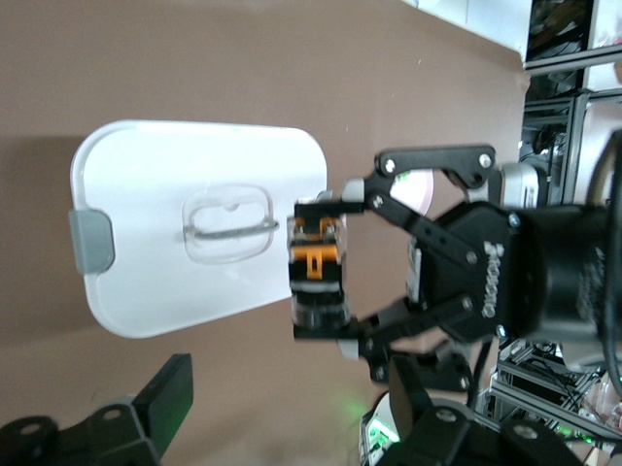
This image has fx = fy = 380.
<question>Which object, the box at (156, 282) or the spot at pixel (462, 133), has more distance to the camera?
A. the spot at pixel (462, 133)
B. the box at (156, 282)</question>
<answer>A. the spot at pixel (462, 133)</answer>
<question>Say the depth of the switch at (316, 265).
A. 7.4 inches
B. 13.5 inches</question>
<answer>A. 7.4 inches</answer>
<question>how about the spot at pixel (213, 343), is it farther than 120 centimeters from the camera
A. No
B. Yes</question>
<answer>A. No</answer>
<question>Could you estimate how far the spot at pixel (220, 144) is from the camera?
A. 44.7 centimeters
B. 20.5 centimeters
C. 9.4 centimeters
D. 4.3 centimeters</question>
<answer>A. 44.7 centimeters</answer>
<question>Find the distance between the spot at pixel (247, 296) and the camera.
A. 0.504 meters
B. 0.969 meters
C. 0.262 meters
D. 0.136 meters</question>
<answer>A. 0.504 meters</answer>
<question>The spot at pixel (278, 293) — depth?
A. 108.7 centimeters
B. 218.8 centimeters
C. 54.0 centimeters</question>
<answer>C. 54.0 centimeters</answer>
